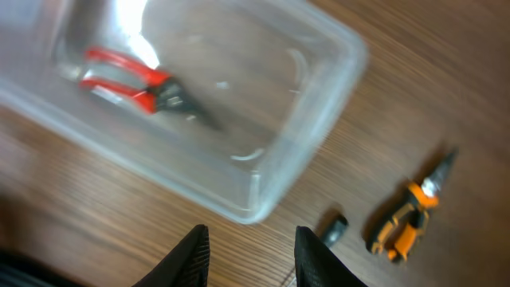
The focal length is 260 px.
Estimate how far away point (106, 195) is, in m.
0.350
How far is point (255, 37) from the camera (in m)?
0.287
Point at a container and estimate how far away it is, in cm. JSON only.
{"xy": [266, 60], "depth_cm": 29.3}
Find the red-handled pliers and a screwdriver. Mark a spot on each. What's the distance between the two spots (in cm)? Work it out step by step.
Red-handled pliers: pixel (163, 96), depth ~ 30.1 cm
Screwdriver: pixel (335, 228), depth ~ 32.1 cm
Offset across the image ~ 26.2 cm
Depth offset = 32.1 - 30.1 = 2.0 cm
Distance = sqrt(offset across the image**2 + depth offset**2) = sqrt(26.2**2 + 2.0**2) = 26.3 cm
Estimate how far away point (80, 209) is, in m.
0.358
